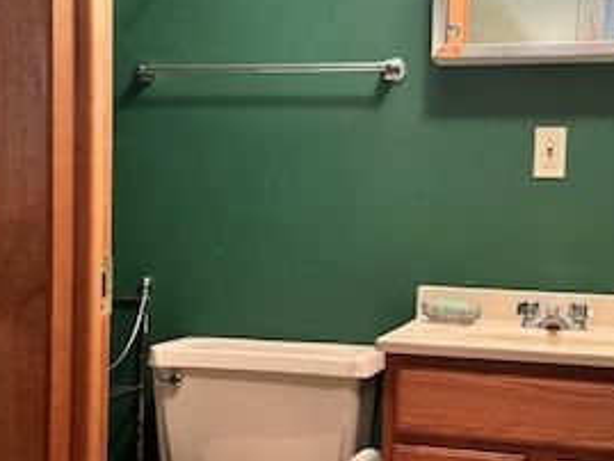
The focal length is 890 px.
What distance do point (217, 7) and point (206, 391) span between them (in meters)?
1.04

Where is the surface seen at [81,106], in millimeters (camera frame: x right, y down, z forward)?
(-205, -112, 827)

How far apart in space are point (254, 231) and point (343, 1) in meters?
0.65

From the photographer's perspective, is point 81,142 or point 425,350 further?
point 425,350

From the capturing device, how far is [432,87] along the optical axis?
7.54ft

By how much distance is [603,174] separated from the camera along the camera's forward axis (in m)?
2.18

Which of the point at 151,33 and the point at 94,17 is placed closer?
the point at 94,17

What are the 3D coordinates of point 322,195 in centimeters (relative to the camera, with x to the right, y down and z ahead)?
(4, -9, 239)

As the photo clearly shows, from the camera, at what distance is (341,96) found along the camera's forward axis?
2372 millimetres

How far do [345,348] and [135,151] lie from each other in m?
0.81

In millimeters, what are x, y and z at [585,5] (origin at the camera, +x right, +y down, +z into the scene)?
(660, -530, 2127)

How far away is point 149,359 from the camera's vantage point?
2.34 metres

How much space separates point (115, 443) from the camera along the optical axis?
8.22 ft

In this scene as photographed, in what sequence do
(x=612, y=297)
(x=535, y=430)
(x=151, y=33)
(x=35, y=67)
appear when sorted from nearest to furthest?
(x=35, y=67) < (x=535, y=430) < (x=612, y=297) < (x=151, y=33)

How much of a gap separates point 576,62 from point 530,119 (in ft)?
0.56

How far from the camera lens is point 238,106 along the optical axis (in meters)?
2.46

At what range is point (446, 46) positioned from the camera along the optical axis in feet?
7.26

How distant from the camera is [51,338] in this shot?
0.79 metres

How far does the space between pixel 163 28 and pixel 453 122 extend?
850mm

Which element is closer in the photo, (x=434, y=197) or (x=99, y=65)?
(x=99, y=65)

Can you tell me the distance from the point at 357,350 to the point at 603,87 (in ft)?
2.93

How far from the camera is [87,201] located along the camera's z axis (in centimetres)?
83

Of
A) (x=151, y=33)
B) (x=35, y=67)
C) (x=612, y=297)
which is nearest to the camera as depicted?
(x=35, y=67)
